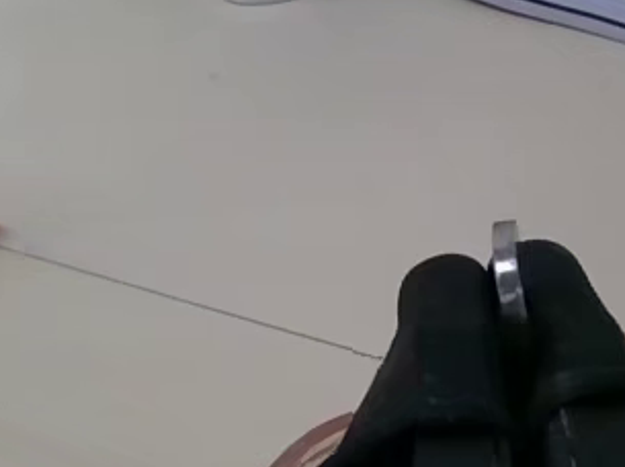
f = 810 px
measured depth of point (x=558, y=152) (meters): 0.356
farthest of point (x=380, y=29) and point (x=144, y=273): point (x=380, y=29)
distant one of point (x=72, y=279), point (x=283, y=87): point (x=283, y=87)
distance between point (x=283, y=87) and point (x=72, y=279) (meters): 0.159
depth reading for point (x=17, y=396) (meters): 0.281
